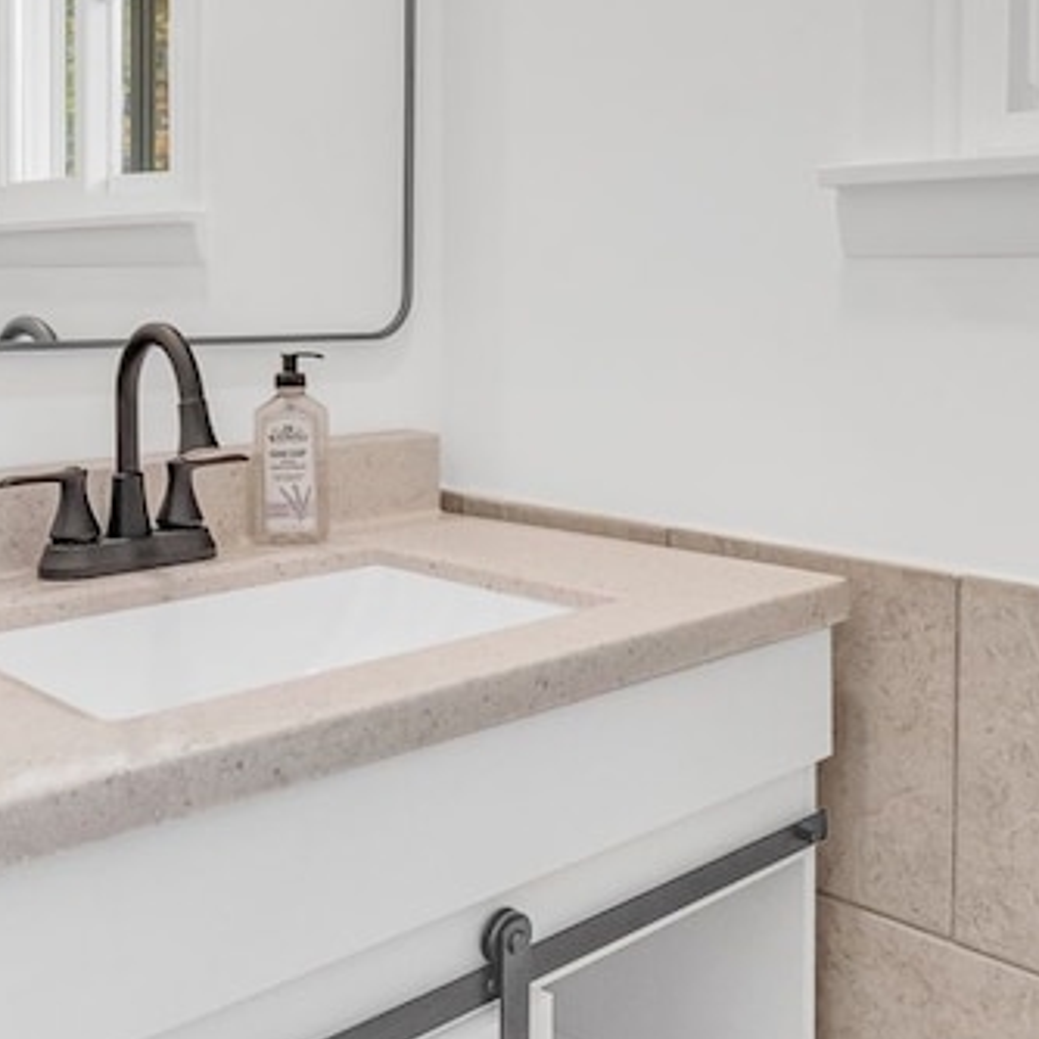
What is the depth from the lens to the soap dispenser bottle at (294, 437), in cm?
144.2
